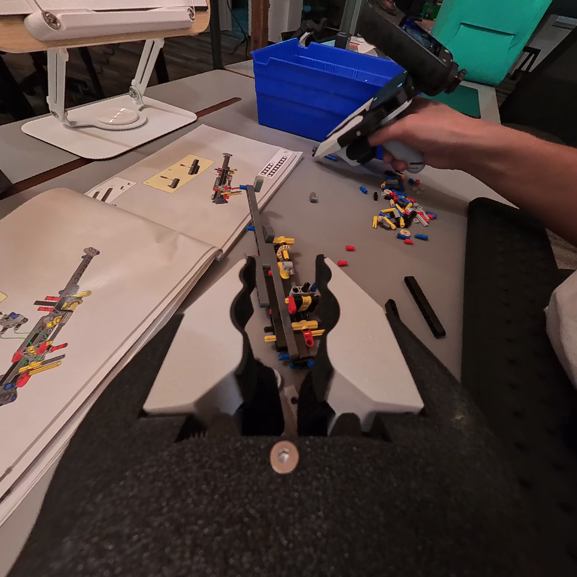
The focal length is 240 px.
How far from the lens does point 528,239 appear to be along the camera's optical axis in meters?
0.308

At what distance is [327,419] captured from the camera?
168mm

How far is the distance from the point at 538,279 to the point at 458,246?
0.278ft

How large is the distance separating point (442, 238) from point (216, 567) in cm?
37.4

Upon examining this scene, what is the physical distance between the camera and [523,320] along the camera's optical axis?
0.742ft

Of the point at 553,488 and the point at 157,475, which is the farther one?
the point at 553,488

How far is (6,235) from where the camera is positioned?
0.224 meters

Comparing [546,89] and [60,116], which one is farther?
[546,89]

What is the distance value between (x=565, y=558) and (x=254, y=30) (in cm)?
498.9

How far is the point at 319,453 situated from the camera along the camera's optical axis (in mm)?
50

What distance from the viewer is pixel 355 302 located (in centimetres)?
10.1

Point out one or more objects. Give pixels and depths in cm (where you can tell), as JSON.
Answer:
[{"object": "white stand", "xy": [109, 125], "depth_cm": 38.7}, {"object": "blue bin", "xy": [312, 90], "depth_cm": 39.7}, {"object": "open instruction booklet", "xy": [140, 249], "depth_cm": 23.6}, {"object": "grey table", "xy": [359, 281]}, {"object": "partly built lego assembly", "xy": [281, 299], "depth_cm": 20.4}, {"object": "black beam", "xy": [424, 307], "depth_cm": 24.0}]

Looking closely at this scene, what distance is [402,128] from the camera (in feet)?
1.004

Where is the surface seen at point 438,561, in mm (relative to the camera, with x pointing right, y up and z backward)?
(23, -43, -38)

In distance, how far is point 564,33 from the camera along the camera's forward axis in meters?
3.849

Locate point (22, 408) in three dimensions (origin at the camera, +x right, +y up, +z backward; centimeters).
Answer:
(-17.2, -7.7, -15.6)

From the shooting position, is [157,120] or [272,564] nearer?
[272,564]

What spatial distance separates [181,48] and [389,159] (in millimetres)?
4553
